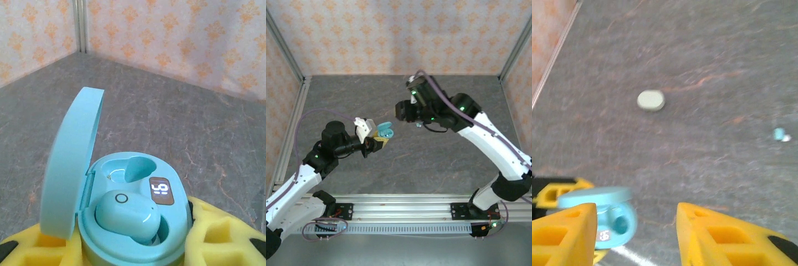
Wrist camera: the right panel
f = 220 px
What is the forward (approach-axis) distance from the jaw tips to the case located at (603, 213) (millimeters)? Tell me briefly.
Approx. 68 mm.
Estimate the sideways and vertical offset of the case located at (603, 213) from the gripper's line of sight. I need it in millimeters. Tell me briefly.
It needs 28 mm to the left and 73 mm down.
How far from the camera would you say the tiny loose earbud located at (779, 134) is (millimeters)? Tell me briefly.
The camera is 377 mm from the tiny loose earbud located at (779, 134).
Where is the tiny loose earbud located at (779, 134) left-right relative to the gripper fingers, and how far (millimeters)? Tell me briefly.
My estimate is 251 mm to the right.
